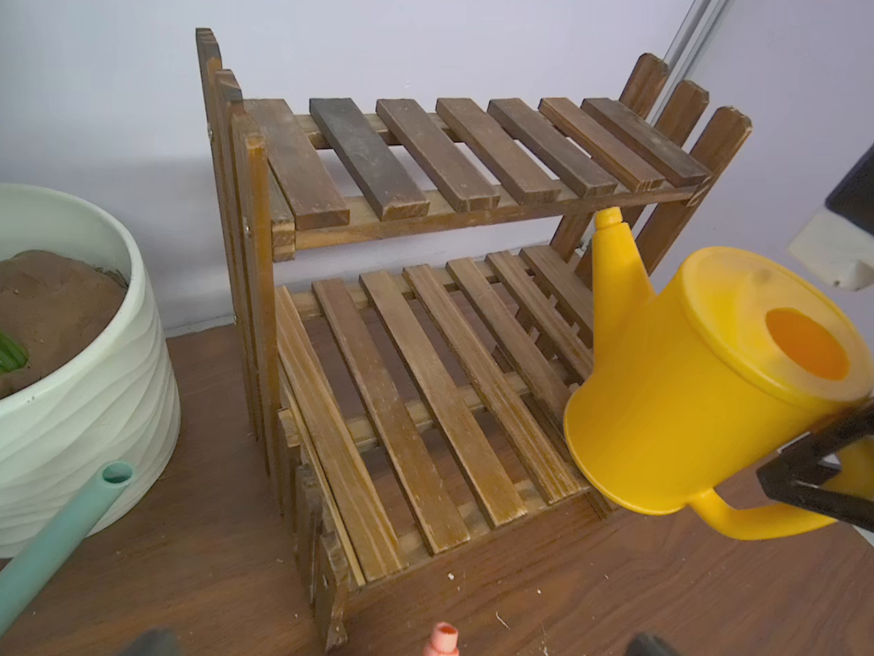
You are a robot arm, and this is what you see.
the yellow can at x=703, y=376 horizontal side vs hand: right
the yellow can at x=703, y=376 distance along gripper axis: 13.2 centimetres
